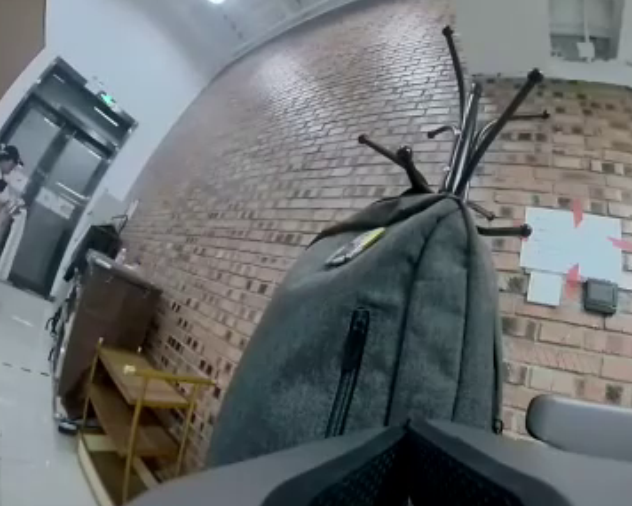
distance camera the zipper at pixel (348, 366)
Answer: Somewhere near 17.2 cm.
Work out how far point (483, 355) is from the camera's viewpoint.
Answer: Maybe 13.7 cm.
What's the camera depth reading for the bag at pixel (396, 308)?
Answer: I'd estimate 17.8 cm.
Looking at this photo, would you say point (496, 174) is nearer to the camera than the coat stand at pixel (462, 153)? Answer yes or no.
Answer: no
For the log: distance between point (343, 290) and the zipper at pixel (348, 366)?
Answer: ~6.0 cm
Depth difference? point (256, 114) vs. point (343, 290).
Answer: by 195.6 cm
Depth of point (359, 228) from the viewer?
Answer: Estimated at 31.1 cm.
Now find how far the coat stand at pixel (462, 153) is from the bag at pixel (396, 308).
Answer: My estimate is 34.5 cm.
